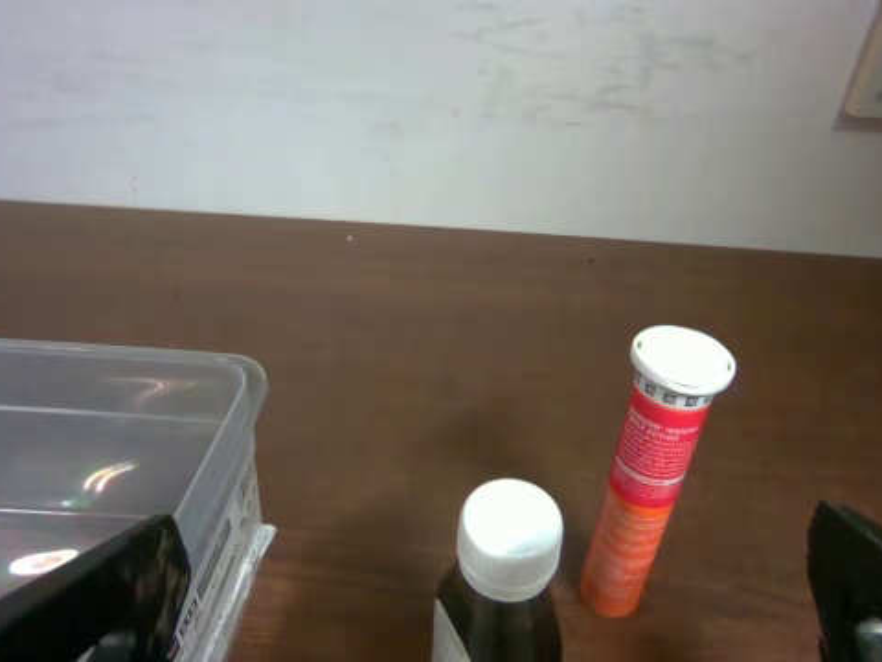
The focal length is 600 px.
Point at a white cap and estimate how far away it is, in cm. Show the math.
Location: (511, 523)
Opposite edges: (509, 479), (509, 602)
Size in pixels = 602 - 479 = 123 px
Actual size ≈ 3.3 cm
Depth = focal length · actual size / size in pixels = 600 · 3.3 / 123 = 16.1 cm
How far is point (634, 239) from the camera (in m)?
0.630
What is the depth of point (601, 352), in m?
0.446
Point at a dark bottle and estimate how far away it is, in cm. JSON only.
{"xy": [497, 624], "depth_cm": 16.7}
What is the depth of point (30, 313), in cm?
44.5
